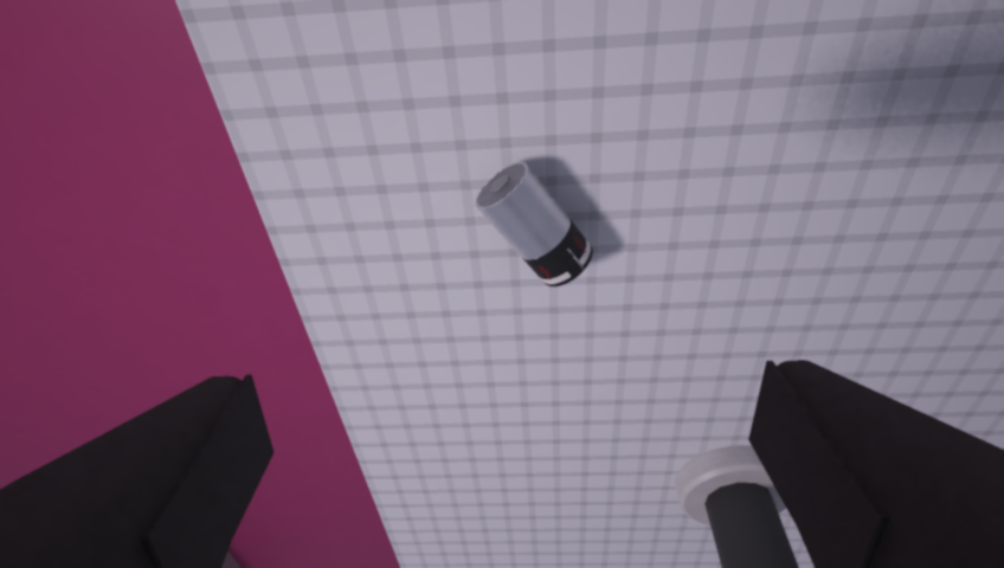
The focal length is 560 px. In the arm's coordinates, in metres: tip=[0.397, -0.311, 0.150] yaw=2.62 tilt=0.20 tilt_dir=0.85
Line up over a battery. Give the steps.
Battery: at (534, 225)
Spot straight below the gripper: (517, 39)
Error right in the image ≈ 0.008 m
Error up in the image ≈ -0.078 m
Image right, in the arm's axes = (cos(yaw), sin(yaw)) = (cos(2.62), sin(2.62)) = (-0.867, 0.498)
Image up, in the arm's axes = (-sin(yaw), cos(yaw)) = (-0.498, -0.867)
Move = error right * image right + error up * image up = 0.008 * (-0.867, 0.498) + (-0.078) * (-0.498, -0.867) = (0.032, 0.072) m
Target = tip + move = (0.397, -0.311) + (0.032, 0.072) = (0.429, -0.239) m
Distance to move = sqrt(0.032^2 + 0.072^2) = 0.079 m
Lined up before the move (within 0.02 m)? 0.079 >= 0.02, so no
